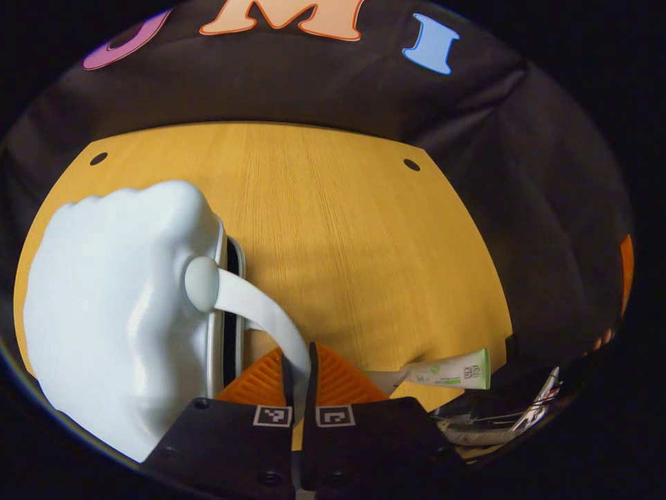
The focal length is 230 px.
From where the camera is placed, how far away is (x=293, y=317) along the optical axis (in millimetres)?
261

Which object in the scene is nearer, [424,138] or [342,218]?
[342,218]

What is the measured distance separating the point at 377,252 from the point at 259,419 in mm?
323

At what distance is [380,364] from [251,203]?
1.097 feet

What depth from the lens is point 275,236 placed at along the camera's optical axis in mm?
313

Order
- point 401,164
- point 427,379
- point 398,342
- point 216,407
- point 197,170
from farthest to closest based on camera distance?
point 401,164
point 197,170
point 398,342
point 427,379
point 216,407

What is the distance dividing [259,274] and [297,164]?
0.882 ft

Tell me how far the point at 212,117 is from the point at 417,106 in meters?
0.563

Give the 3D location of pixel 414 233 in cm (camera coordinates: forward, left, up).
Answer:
(40.8, -15.8, 3.6)

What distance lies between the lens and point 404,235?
397 millimetres

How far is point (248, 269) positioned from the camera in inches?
10.83

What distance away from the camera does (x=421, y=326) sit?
0.311 metres

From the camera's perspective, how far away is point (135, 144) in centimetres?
31.8

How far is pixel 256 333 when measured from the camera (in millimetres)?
229

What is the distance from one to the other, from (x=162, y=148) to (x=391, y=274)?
550 mm

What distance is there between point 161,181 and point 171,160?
7.1 cm

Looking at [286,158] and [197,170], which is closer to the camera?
[197,170]

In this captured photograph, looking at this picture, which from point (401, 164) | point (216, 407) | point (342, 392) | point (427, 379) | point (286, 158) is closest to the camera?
point (216, 407)

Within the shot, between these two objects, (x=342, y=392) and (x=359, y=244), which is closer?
(x=342, y=392)

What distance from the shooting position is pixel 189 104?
1.125ft

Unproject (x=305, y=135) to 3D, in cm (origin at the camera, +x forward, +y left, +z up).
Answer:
(48.4, 5.9, 32.6)

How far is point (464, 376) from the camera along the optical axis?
0.547 ft

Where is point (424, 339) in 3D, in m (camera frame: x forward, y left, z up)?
(0.301, -0.147, -0.155)
